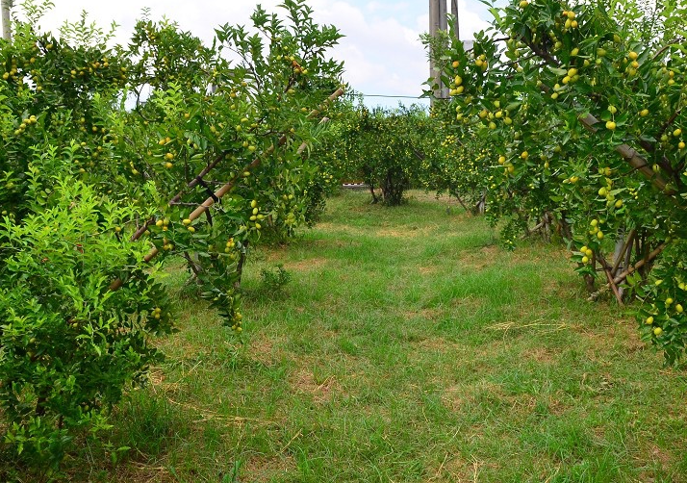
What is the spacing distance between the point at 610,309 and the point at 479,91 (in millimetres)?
3332

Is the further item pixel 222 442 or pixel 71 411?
pixel 222 442

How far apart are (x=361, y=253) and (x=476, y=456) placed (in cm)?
520

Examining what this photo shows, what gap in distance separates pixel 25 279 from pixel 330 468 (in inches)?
56.7

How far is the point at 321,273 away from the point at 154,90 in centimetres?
248

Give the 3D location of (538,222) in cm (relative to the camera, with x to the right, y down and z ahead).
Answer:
(245, -24, 816)

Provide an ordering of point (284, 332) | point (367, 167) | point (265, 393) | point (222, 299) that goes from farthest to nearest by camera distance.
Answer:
point (367, 167) > point (284, 332) > point (265, 393) > point (222, 299)

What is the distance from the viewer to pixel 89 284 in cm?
245

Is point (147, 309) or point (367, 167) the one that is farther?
point (367, 167)

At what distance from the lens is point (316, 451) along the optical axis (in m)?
3.06

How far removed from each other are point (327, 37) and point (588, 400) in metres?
2.48

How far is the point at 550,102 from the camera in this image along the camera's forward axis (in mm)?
2172

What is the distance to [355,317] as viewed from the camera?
17.1 feet

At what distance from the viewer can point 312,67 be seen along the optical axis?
3842mm

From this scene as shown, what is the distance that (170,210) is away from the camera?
2.99 metres

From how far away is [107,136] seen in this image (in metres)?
3.97

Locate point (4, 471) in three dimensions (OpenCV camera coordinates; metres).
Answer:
(-1.37, 0.94, 2.81)

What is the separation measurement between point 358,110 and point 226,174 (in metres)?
10.9

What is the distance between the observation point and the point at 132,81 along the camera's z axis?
5.46m

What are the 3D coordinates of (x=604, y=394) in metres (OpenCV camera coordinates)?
(1.42, 0.83, 3.52)

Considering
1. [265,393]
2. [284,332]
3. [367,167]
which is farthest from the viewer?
[367,167]

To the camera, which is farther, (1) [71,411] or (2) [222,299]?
(2) [222,299]

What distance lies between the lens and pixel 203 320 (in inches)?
201
